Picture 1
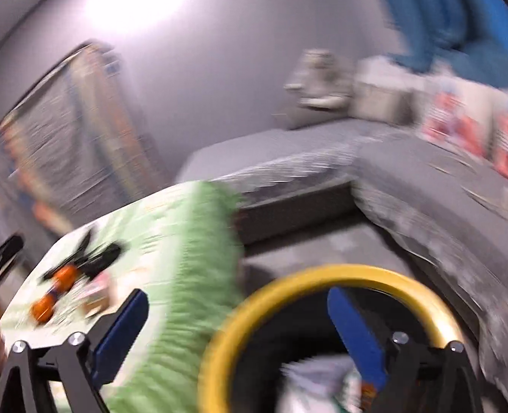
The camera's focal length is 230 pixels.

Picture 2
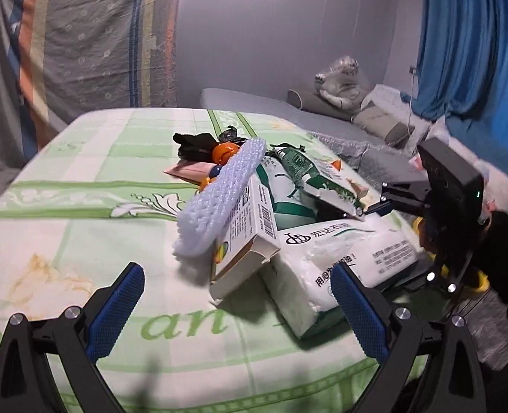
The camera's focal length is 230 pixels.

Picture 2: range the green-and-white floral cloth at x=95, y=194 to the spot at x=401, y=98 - 7.5 feet
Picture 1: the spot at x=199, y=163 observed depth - 4.9 feet
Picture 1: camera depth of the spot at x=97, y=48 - 3.6 feet
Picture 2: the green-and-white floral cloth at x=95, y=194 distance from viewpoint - 0.9 feet
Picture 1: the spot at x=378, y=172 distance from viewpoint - 2.7 feet
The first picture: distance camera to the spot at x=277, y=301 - 0.9 feet
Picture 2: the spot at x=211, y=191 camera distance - 0.7 feet
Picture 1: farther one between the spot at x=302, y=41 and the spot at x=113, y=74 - the spot at x=302, y=41
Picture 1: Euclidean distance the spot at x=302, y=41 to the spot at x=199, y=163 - 4.7 feet
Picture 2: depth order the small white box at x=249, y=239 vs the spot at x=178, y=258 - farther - the spot at x=178, y=258
